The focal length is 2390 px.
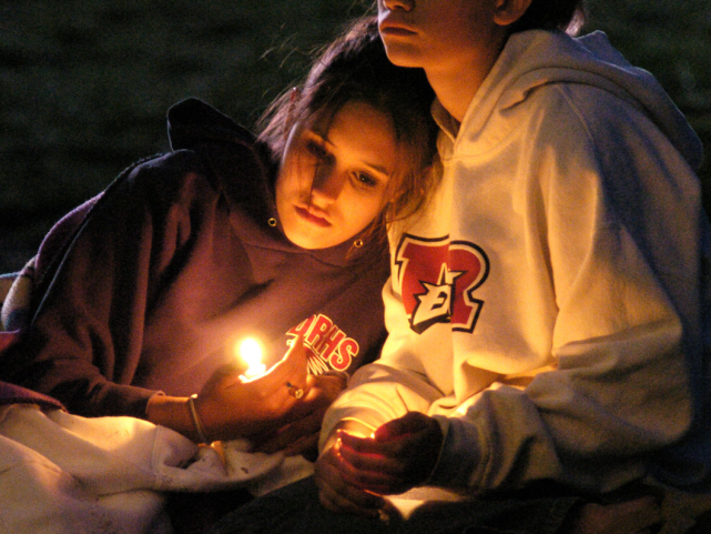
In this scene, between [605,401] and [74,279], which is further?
[74,279]

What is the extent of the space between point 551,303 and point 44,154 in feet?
41.0

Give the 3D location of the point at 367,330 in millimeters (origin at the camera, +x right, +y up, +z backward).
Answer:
(35, -179, -6789)

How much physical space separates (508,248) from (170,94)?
15351 millimetres

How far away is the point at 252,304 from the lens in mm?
6638

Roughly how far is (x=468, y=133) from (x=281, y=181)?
2.58 ft

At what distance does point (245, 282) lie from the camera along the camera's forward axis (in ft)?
21.8

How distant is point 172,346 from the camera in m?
6.54

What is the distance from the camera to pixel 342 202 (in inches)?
249

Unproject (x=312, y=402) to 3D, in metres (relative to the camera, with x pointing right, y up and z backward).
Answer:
(-0.12, -0.36, -6.36)

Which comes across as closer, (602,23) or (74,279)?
(74,279)

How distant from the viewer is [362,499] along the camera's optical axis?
5.31 m

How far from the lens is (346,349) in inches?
265

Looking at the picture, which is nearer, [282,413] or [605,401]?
[605,401]

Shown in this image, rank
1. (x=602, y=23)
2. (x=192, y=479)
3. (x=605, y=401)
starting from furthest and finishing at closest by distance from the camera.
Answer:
(x=602, y=23), (x=192, y=479), (x=605, y=401)

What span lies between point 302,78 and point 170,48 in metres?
16.5

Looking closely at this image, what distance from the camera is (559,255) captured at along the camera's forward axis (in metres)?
5.29

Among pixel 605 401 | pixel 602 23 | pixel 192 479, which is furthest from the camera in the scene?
pixel 602 23

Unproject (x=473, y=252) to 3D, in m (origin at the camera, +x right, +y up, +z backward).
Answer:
(0.28, 0.03, -5.71)

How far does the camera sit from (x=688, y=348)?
201 inches

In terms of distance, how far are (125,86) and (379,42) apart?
49.0 feet

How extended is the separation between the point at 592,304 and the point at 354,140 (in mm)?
1277

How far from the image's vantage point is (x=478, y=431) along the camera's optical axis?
16.8ft
